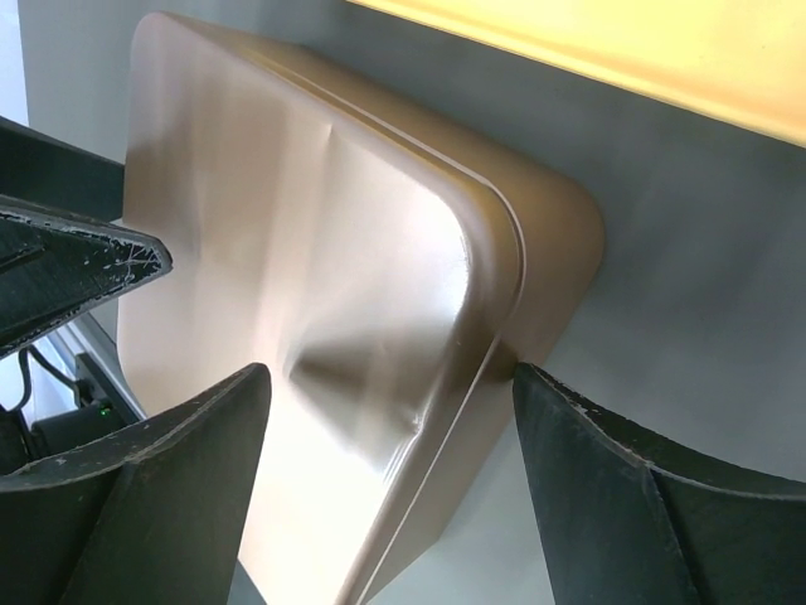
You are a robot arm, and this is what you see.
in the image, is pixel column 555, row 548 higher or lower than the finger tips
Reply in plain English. Pixel column 555, row 548 is lower in the image.
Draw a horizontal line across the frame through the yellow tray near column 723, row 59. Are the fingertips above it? No.
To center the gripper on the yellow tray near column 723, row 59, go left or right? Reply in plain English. For the yellow tray near column 723, row 59, it's right.
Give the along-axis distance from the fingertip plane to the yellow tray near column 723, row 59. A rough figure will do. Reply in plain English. 0.04 m along the approach axis.
